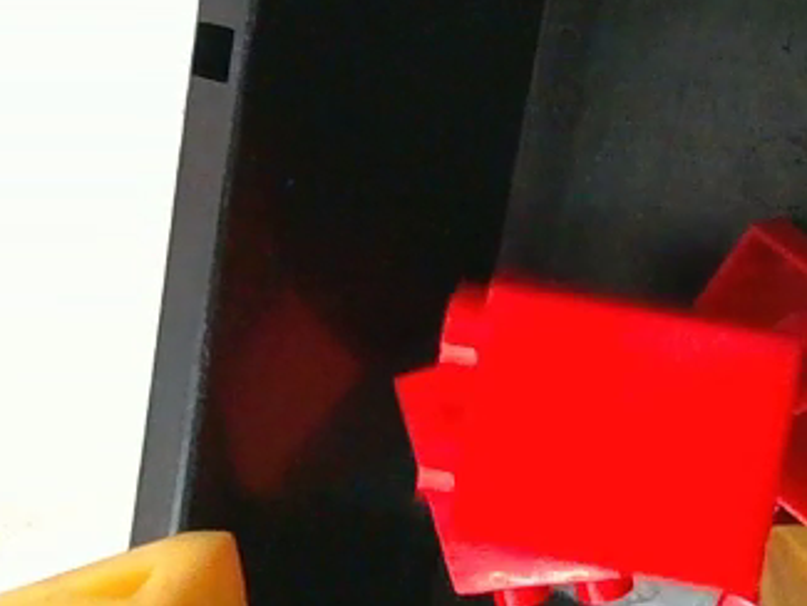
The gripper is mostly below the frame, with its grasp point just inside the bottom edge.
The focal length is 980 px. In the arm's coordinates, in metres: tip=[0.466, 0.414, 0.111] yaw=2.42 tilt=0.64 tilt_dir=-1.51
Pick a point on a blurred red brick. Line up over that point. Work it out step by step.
Blurred red brick: pixel (607, 450)
Where the gripper would land: (586, 517)
Gap right in the image ~ 0.002 m
Gap up in the image ~ 0.008 m
Image right, in the arm's axes = (cos(yaw), sin(yaw)) = (cos(2.42), sin(2.42)) = (-0.751, 0.661)
Image up, in the arm's axes = (-sin(yaw), cos(yaw)) = (-0.661, -0.751)
Move = gap right * image right + gap up * image up = 0.002 * (-0.751, 0.661) + 0.008 * (-0.661, -0.751) = (-0.007, -0.005) m
New position = tip + move = (0.466, 0.414) + (-0.007, -0.005) = (0.459, 0.409) m
Length of the move = sqrt((-0.007)**2 + (-0.005)**2) = 0.009 m
Already lined up (within 0.02 m)? 0.009 < 0.02, so yes
